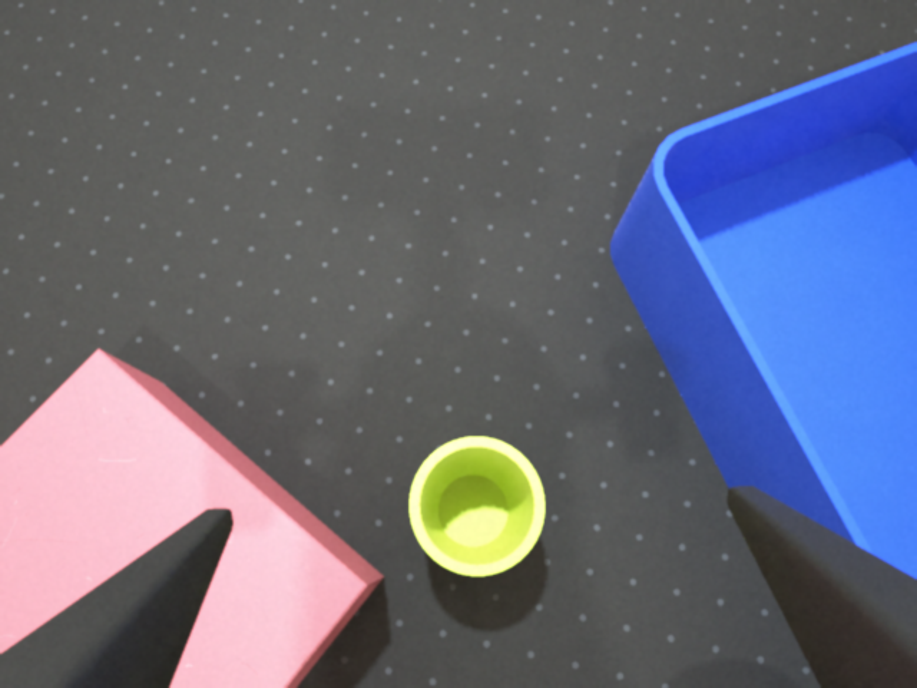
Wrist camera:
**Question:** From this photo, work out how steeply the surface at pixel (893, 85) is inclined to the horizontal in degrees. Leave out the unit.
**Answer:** 90

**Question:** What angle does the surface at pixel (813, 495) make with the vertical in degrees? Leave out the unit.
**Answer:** 0

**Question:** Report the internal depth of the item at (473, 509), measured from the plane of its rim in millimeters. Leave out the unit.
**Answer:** 51

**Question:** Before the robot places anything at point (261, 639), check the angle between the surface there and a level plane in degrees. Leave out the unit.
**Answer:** 0

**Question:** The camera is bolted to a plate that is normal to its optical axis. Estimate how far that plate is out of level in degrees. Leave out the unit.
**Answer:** 16

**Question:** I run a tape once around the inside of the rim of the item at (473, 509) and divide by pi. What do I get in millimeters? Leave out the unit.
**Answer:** 41

